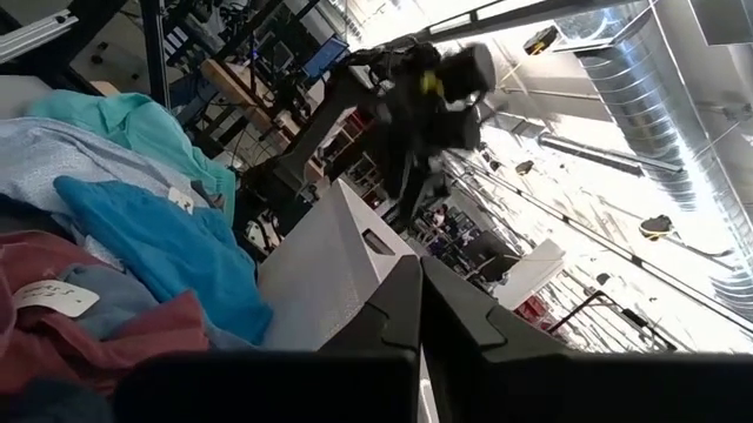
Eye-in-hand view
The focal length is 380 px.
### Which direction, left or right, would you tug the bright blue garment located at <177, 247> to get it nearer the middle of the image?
right

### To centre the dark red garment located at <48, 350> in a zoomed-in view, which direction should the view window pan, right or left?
left

